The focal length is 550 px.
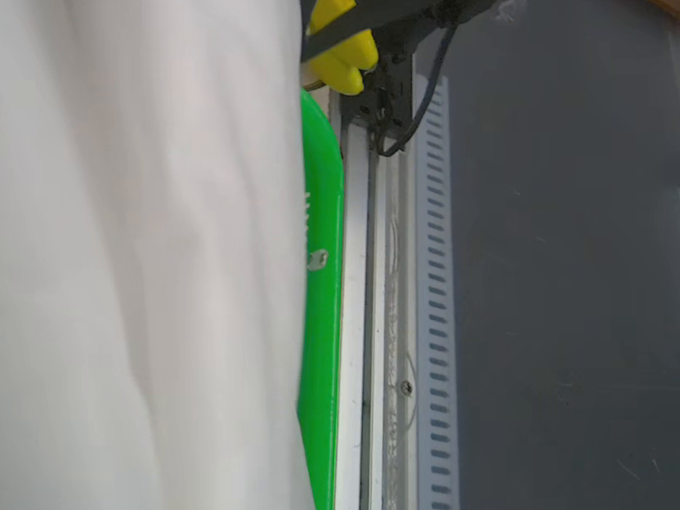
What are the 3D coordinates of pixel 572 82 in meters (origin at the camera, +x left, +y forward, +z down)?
(-0.232, 0.657, -0.174)

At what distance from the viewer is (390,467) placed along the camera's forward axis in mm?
427

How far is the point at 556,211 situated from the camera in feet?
1.934

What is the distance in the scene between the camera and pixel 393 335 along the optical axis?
0.456m

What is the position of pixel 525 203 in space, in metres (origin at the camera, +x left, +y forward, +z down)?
(-0.159, 0.569, -0.048)

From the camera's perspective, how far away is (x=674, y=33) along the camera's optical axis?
0.801 meters

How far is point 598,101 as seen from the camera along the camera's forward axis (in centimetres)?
67.3

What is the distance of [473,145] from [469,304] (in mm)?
140

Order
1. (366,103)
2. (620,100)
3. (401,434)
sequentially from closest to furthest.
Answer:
(401,434), (366,103), (620,100)

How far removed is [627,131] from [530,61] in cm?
13.5

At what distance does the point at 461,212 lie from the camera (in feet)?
1.714

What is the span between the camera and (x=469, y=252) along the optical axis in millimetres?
517

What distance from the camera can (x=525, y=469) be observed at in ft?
1.617

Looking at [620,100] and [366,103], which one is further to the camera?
[620,100]

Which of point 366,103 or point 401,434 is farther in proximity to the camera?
point 366,103

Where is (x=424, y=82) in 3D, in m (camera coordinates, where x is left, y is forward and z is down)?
(-0.071, 0.524, -0.147)

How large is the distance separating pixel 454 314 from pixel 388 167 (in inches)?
4.84

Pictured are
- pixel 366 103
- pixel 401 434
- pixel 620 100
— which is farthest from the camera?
pixel 620 100

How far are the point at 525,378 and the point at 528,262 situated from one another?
95 millimetres

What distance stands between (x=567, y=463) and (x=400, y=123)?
0.284 m

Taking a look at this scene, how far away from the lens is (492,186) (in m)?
0.551

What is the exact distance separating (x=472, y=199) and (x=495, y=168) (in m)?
0.045
